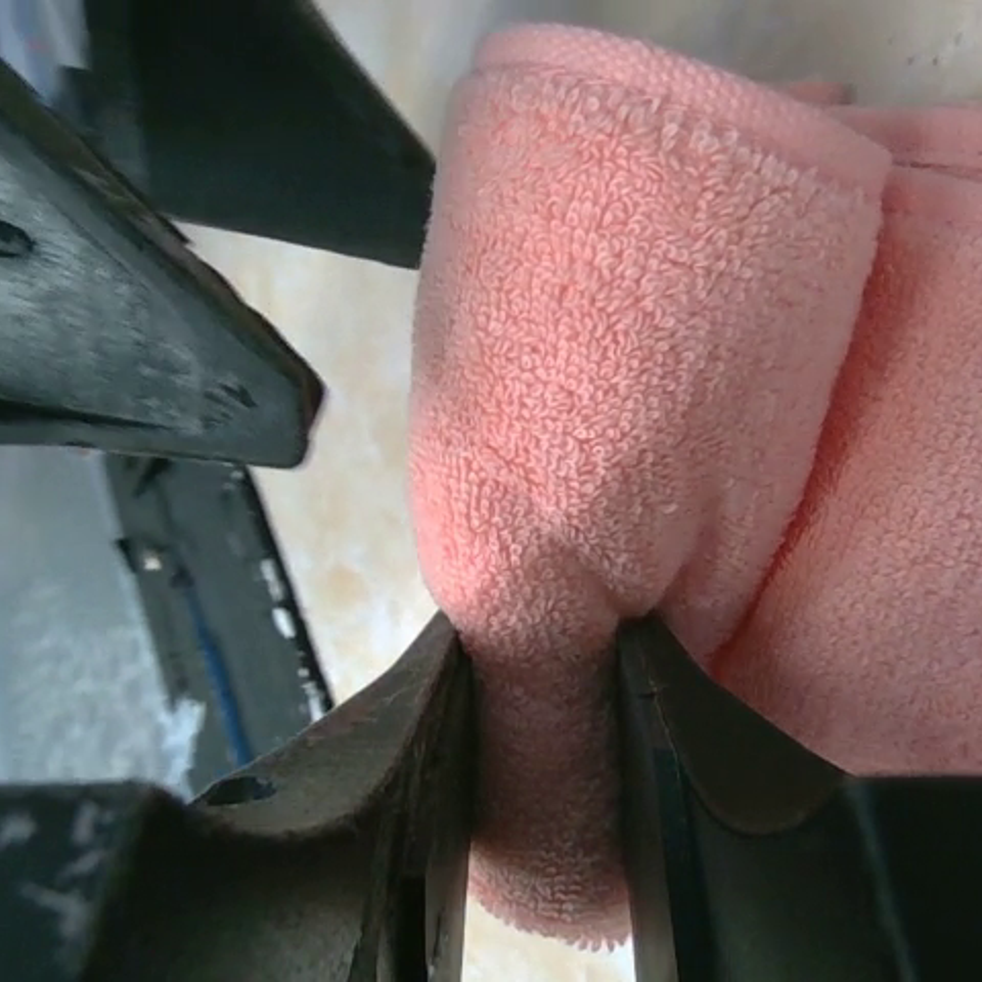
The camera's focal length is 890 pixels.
[request] Are you pointing at the pink towel at pixel (843, 397) closely enough that the miss is under 1.4 in? Yes or no?
[reply] No
